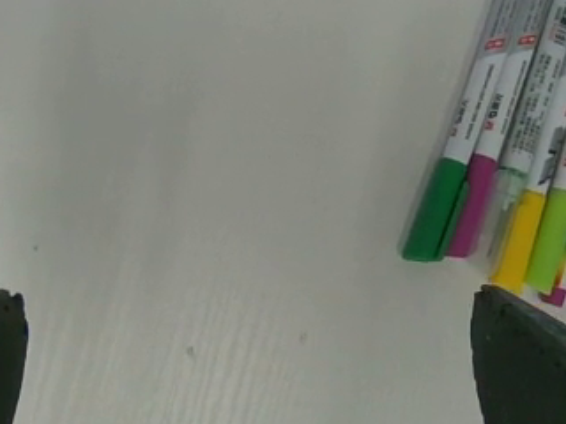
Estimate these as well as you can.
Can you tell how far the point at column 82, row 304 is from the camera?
Approximately 266 mm.
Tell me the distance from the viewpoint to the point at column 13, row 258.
Approximately 258 mm.
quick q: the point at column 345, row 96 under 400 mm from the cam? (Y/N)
Y.
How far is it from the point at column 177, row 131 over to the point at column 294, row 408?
Approximately 113 mm.
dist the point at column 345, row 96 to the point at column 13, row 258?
Approximately 134 mm.
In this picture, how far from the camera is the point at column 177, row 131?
Approximately 272 mm.
